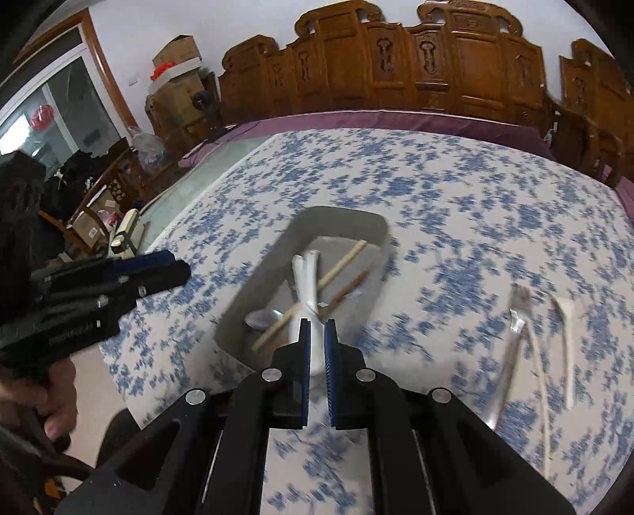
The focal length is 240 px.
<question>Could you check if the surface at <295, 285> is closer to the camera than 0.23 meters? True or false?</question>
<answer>False.</answer>
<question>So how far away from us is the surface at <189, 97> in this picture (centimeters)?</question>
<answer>Approx. 134.1 centimeters.</answer>
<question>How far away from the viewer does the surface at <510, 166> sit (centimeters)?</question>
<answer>Approx. 35.2 centimeters.</answer>
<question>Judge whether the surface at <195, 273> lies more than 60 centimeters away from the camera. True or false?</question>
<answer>False.</answer>
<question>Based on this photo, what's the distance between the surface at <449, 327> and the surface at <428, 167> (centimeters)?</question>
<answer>Approx. 32.2 centimeters.</answer>
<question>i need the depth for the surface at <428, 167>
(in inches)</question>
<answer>Approx. 15.8 inches.</answer>
